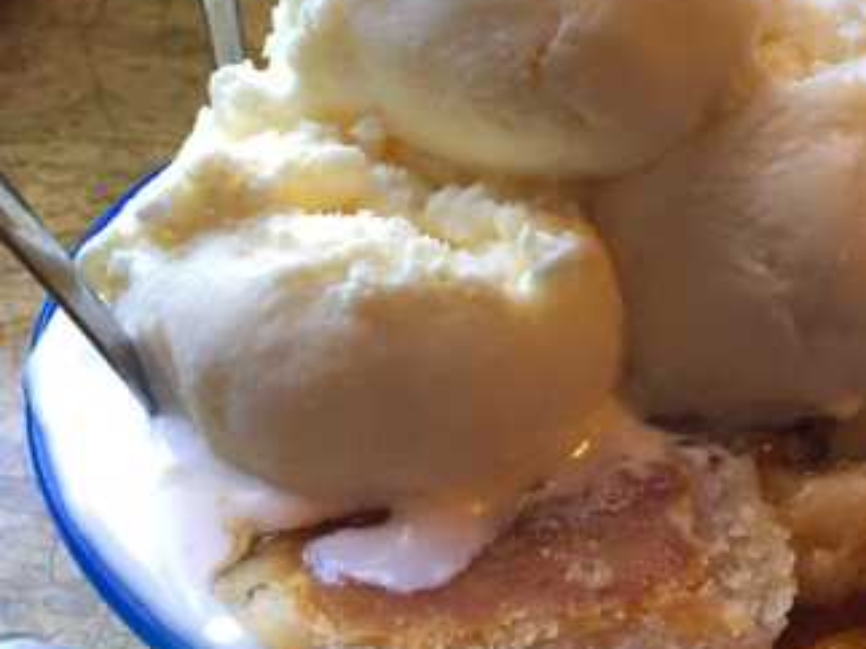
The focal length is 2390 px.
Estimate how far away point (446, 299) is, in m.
0.309
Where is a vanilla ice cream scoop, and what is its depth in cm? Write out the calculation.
Position in the image: (365, 323)
Opposite edges: (97, 242), (607, 398)
Span in pixels = √((607 − 97)² + (398 − 242)²) = 533 px
Physical span ≈ 7.0 cm
Depth = focal length × physical span ÷ span in pixels = 2390 × 7.0 ÷ 533 = 31.4 cm
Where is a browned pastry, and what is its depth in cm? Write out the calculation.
Position in the image: (553, 599)
Opposite edges: (264, 642), (789, 556)
Span in pixels = √((789 − 264)² + (642 − 556)²) = 532 px
Physical span ≈ 6.8 cm
Depth = focal length × physical span ÷ span in pixels = 2390 × 6.8 ÷ 532 = 30.5 cm
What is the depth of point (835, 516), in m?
0.319
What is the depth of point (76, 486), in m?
0.318
